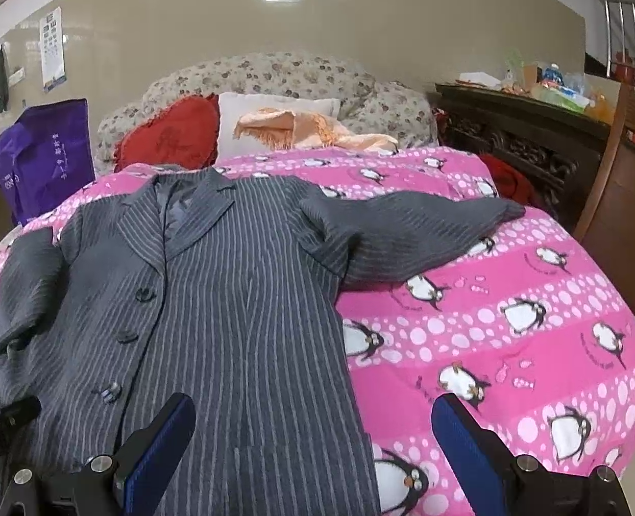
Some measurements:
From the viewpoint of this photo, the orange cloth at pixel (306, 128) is 84.8 cm away.
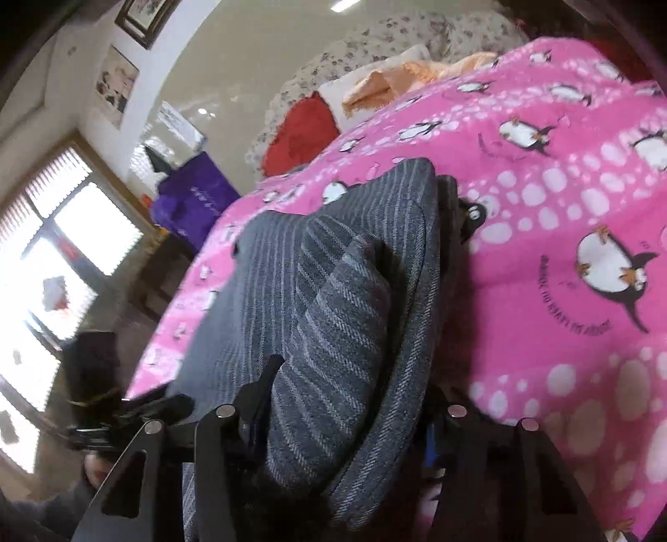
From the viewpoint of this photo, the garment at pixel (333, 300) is 9.4 cm away.
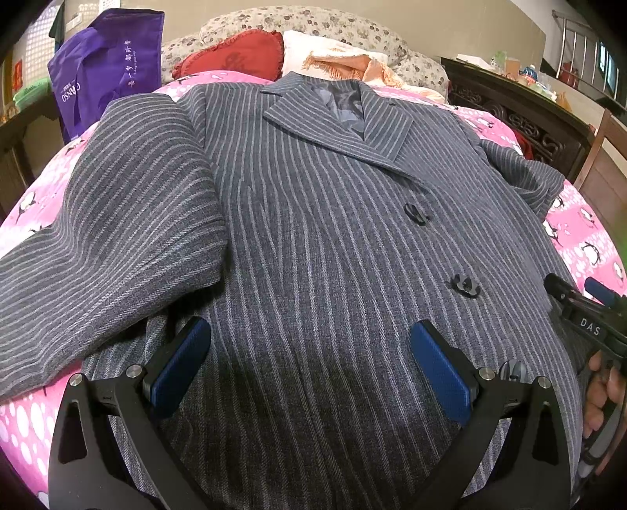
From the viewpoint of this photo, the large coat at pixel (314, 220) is 15.2 cm away.
